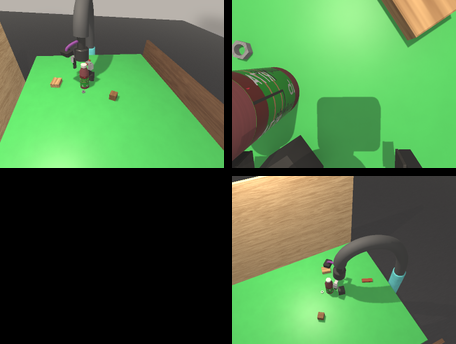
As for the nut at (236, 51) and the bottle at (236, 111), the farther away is the nut.
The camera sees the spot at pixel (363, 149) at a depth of nineteen centimetres.
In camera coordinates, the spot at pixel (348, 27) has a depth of eighteen centimetres.
